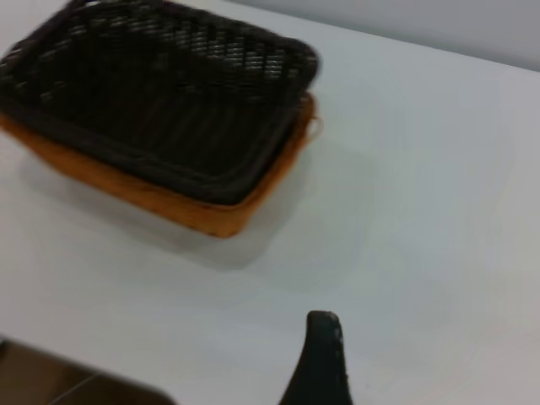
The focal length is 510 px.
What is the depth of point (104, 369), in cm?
44.7
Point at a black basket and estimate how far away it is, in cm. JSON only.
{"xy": [182, 96], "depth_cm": 62.0}
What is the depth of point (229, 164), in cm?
56.4
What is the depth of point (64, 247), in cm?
51.5
